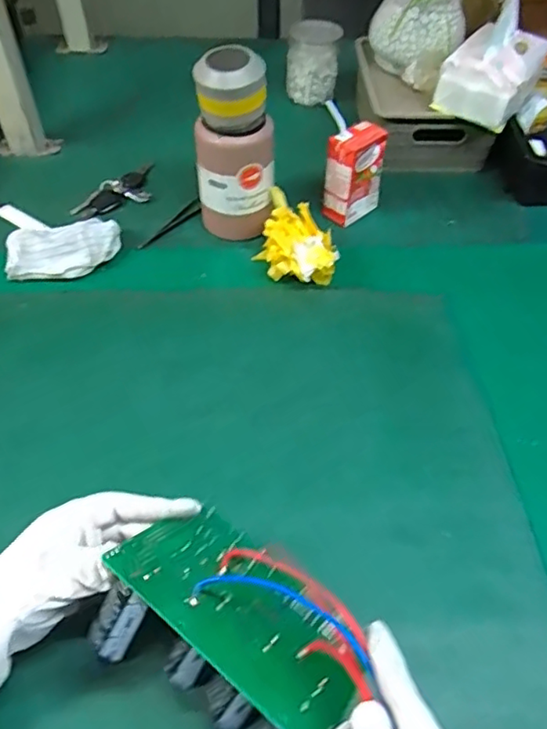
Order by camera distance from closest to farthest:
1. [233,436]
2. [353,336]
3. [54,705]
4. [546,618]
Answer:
[54,705] → [546,618] → [233,436] → [353,336]

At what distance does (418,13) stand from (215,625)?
785mm

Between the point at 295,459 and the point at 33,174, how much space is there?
574 mm

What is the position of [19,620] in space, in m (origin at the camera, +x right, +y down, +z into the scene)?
(-0.156, 0.157, 0.360)

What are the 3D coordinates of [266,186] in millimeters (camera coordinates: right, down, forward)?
(-9, -209, 687)

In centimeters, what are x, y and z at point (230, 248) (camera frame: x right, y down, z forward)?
(-5.3, -14.3, 72.7)

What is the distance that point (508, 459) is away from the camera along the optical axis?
1.732 feet

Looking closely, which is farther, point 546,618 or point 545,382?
point 545,382

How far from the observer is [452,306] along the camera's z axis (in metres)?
0.649

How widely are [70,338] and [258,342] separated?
19.6 centimetres

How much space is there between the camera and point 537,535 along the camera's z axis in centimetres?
48.5

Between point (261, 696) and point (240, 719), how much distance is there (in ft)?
0.144

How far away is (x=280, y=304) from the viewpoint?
25.90 inches

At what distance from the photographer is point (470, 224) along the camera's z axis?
0.758 m

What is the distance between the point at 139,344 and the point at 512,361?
384 millimetres

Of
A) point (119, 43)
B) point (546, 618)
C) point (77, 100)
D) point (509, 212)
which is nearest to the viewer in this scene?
point (546, 618)

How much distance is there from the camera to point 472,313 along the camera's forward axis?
2.096 feet

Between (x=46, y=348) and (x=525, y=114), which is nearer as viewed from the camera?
(x=46, y=348)

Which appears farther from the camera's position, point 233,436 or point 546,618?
point 233,436

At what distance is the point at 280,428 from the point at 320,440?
0.131ft

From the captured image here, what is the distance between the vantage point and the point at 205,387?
0.584 metres

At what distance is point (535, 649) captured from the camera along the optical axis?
427 mm

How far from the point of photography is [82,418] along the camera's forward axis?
0.551m
